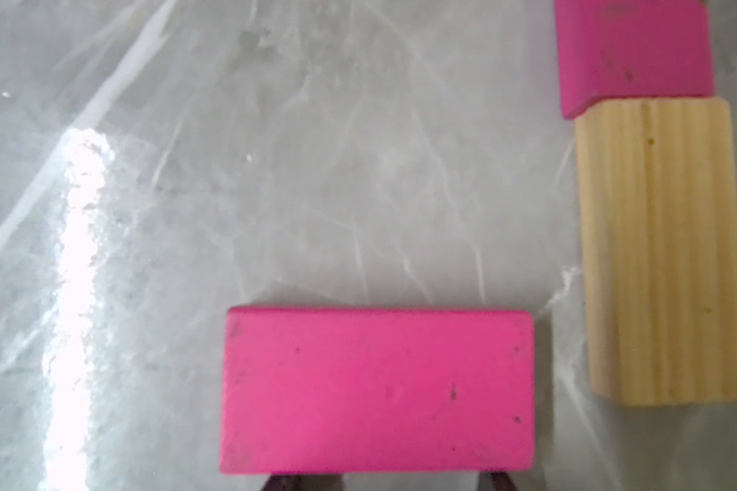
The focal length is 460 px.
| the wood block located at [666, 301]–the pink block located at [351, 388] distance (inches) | 2.6 |
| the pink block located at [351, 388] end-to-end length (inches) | 2.3 |
